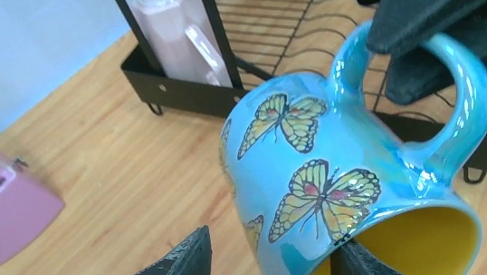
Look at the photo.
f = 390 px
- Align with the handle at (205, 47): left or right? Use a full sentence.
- Measured against the claw, the handle at (205, 47) lies left.
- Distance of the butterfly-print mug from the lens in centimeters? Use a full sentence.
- Relative to the camera, the butterfly-print mug sits at a depth of 13.7 centimeters.
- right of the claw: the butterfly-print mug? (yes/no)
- Yes
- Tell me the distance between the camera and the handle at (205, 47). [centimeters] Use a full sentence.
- The range from the camera to the handle at (205, 47) is 38.9 centimeters.
